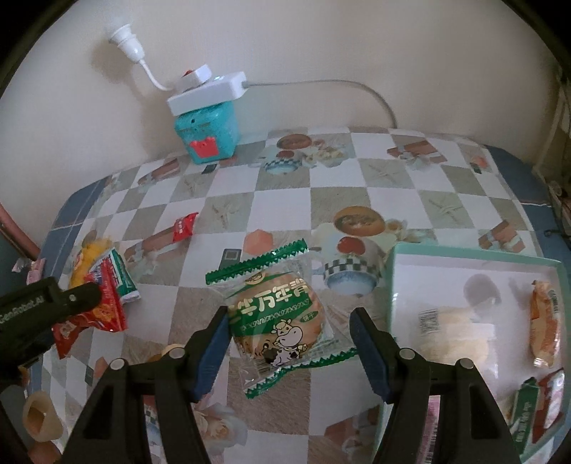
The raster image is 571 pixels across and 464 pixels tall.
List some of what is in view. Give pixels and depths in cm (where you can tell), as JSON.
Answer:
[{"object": "white power strip", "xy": [209, 90], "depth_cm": 21.2}, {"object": "round green-and-white biscuit pack", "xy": [276, 319], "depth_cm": 10.2}, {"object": "teal box", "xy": [207, 132], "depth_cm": 25.7}, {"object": "mint tray", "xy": [395, 271]}]

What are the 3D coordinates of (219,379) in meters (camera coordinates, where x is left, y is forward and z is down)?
(0.057, 0.151, 0.104)

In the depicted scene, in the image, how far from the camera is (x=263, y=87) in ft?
0.878

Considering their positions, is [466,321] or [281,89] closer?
[466,321]

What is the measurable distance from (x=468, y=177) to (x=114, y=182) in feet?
2.149

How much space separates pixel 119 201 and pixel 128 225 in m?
0.097

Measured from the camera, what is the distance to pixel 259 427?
12.7cm

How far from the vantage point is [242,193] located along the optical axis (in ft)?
0.842

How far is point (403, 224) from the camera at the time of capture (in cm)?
20.6

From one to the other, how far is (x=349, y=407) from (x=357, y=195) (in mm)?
210

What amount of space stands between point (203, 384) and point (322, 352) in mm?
60

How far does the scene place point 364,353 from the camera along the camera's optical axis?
0.086 metres

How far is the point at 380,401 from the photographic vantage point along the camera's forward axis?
0.127 meters

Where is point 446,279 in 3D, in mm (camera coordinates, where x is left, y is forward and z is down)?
(-145, 165, 26)

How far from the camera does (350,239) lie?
204 mm

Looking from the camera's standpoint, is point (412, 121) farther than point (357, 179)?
Yes

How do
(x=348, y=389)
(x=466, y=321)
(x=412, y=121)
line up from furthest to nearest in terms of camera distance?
(x=412, y=121)
(x=348, y=389)
(x=466, y=321)

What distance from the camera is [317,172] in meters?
0.261
